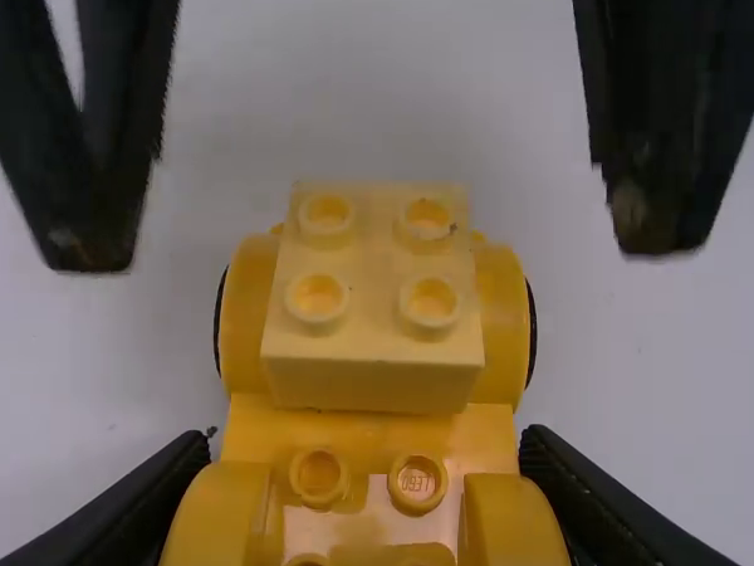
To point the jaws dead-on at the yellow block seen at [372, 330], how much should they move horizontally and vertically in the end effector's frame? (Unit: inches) right by 0.0 inches, then up by 1.3 inches
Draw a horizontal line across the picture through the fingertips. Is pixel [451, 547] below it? yes
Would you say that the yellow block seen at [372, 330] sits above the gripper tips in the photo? yes
